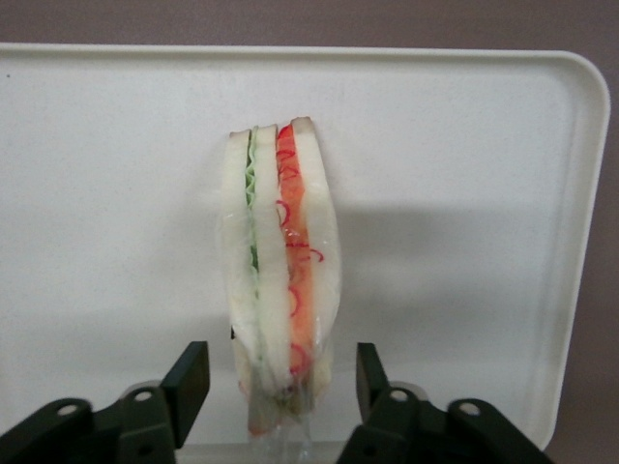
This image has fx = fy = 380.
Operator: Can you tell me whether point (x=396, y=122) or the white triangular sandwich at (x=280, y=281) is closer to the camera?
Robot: The white triangular sandwich at (x=280, y=281)
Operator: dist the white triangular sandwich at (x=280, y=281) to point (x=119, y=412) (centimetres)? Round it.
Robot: Approximately 6 cm
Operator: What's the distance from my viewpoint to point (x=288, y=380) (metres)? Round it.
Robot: Approximately 0.14 m
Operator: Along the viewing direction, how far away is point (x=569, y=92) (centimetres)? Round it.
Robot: Approximately 21 cm
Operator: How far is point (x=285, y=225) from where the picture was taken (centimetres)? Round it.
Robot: Approximately 15 cm
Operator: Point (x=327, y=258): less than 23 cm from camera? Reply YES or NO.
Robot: YES
